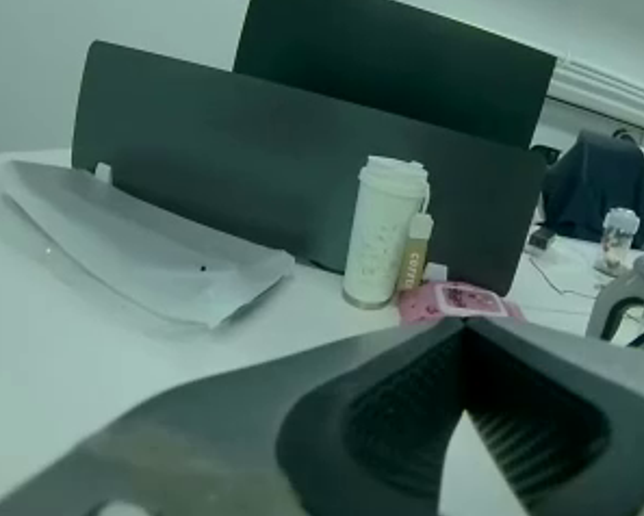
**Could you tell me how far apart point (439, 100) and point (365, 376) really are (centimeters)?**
56 centimeters.

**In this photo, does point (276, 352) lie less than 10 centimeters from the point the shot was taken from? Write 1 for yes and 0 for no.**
0

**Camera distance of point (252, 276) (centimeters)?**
38 centimeters.

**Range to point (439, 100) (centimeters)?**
51 centimeters.

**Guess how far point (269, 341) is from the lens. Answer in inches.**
14 inches.

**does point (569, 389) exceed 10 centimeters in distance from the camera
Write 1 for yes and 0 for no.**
0

